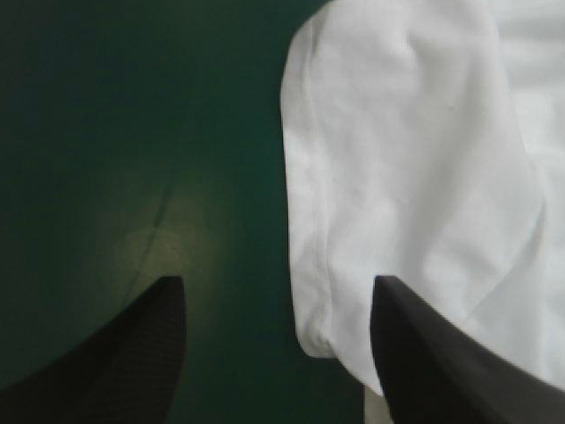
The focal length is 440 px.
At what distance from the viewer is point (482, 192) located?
9.20 inches

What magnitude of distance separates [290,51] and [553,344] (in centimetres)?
20.5

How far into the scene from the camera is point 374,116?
0.780ft

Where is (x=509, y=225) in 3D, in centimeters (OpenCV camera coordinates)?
(11.7, 0.7, 23.2)

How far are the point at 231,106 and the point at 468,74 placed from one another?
129 millimetres

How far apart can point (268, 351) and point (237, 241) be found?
0.203ft

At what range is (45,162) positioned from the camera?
10.41 inches

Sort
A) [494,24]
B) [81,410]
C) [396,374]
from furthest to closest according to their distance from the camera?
[494,24] > [396,374] > [81,410]

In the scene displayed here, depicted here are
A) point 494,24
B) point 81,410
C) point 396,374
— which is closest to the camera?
point 81,410

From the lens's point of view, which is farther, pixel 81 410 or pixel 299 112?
pixel 299 112

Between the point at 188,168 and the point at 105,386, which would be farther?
the point at 188,168

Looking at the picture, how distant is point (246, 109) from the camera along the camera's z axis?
24.9 centimetres

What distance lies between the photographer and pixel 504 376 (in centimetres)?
7.4

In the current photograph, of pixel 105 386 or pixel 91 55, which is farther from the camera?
pixel 91 55

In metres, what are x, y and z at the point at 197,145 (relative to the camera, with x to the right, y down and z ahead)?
(-0.049, -0.038, 0.252)

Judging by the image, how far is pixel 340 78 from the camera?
24.0 centimetres

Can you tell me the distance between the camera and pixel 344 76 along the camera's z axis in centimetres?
23.9

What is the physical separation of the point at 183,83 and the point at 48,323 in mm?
161

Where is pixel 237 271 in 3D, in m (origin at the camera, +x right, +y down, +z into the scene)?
(-0.025, 0.033, 0.248)

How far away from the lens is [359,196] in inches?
9.39

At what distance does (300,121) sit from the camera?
0.795 ft

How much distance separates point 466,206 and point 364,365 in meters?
0.098

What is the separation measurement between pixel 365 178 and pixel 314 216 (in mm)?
34
